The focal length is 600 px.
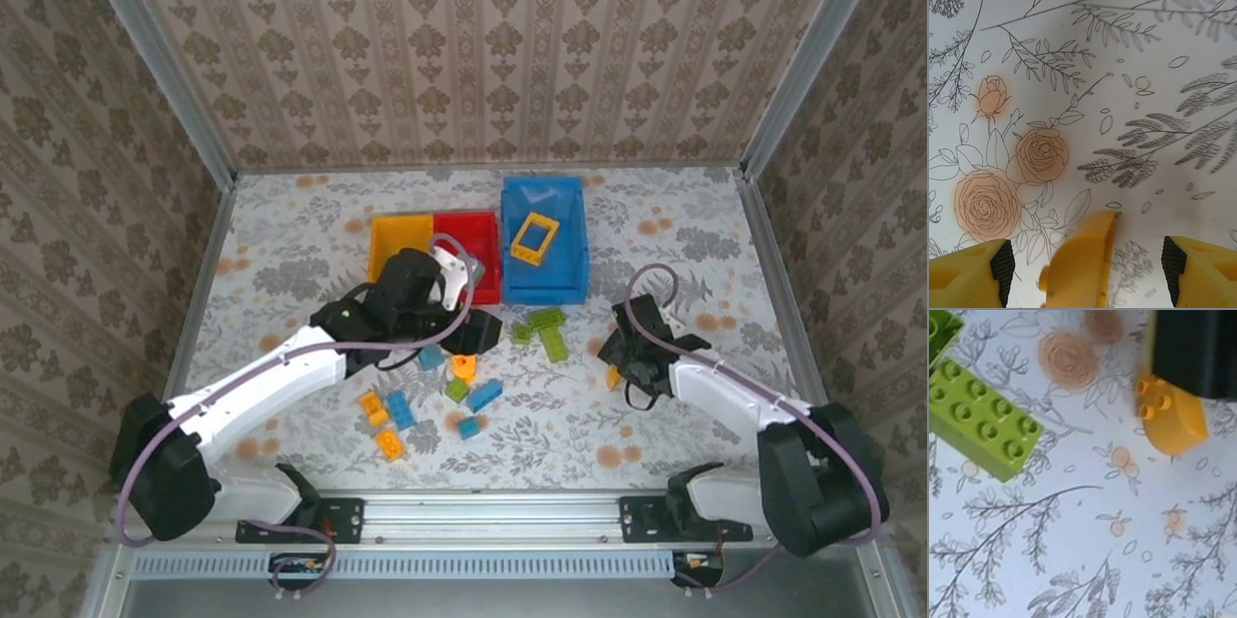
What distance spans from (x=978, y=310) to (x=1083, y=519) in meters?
0.132

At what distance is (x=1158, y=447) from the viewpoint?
1.212ft

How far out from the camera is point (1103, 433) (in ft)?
1.162

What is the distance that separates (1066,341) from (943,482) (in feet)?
0.401

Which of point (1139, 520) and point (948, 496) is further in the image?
point (1139, 520)

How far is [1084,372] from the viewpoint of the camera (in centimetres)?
36.1

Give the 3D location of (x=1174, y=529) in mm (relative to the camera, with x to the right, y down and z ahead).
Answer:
(51, 37, 359)

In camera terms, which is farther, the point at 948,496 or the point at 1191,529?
the point at 1191,529

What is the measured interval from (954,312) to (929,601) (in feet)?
0.525

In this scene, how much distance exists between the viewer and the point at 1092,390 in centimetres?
36.0

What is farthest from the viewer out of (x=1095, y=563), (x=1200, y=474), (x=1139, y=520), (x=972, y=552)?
(x=1200, y=474)

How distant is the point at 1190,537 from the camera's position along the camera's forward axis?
0.362 metres

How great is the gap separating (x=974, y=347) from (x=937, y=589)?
135 millimetres

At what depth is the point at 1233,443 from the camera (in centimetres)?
40.4

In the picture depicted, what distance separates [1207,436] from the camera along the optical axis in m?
0.356

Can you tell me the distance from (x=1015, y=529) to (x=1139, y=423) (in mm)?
109

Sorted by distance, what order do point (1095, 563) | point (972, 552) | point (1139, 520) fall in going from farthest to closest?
point (1139, 520) > point (1095, 563) > point (972, 552)

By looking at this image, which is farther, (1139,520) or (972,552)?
(1139,520)

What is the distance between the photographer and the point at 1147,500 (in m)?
0.355

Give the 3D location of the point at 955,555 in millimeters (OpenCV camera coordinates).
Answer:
(-62, 45, 288)

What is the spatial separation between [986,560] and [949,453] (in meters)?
0.057

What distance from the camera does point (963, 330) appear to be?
32.8 cm

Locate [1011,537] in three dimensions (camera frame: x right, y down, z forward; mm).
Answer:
(-37, 37, 306)
